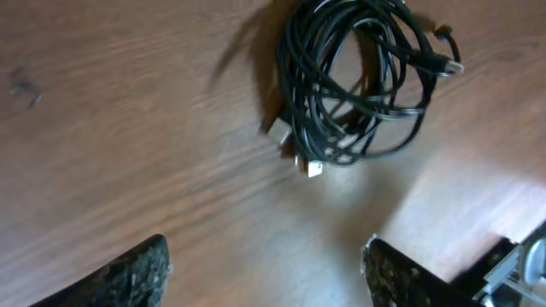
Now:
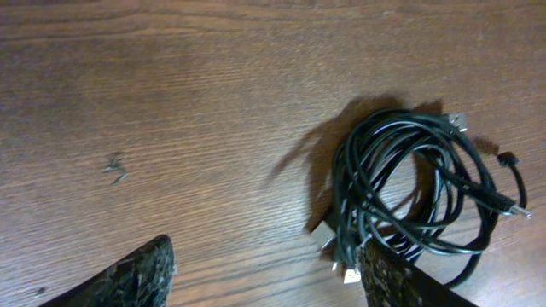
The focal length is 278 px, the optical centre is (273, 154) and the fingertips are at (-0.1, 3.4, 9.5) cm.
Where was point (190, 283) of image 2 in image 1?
[154, 204]
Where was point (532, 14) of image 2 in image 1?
out of view
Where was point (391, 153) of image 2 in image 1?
[333, 34]
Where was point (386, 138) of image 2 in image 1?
[325, 17]
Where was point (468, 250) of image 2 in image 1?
[415, 110]
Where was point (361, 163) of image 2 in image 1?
[304, 46]
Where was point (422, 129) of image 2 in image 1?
[361, 2]
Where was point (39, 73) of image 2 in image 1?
out of view
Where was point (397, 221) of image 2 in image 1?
[351, 96]
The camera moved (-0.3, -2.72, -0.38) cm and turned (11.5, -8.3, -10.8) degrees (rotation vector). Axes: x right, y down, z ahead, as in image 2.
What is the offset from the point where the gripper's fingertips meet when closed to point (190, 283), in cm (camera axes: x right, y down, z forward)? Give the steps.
Same point in image 1: (154, 204)
Lens distortion: small
Corrected for the turn = (154, 204) rotated by (-11.5, 8.3, 10.8) degrees = (182, 240)
Disparity in y = 240 - 283 = -43 px
Pixels from centre = 240 - 154 = 86 px
Depth = (focal length * move down - pixels from centre * move ahead) / disparity = (278 * (-2.72) - 86 * (-0.38)) / (-43) = (-756.16 - (-32.68)) / (-43) = -723.48 / (-43) = 16.8 cm
Right of the camera = (x - centre x) * depth / focal length = (190 - 273) * 16.8 / 278 = -5.0 cm
Down from the camera = (y - centre y) * depth / focal length = (283 - 154) * 16.8 / 278 = 7.8 cm
From the fingertips = (right, down, depth) - fingertips = (-5.0, 7.8, 16.8) - (-0.1, 3.4, 9.5) = (-4.9, 4.4, 7.3) cm
Is that point where the fingertips would close? no
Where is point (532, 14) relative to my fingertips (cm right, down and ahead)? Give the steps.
Same point in image 1: out of view, so can't triangulate
Depth by eye: about 20.4 cm
Right of the camera: about 19.2 cm
Down from the camera: about -10.3 cm
From the fingertips = (right, down, depth) - fingertips = (19.2, -10.3, 20.4) - (-0.1, 3.4, 9.5) = (19.3, -13.7, 10.9) cm
Is that point where the fingertips would close? no
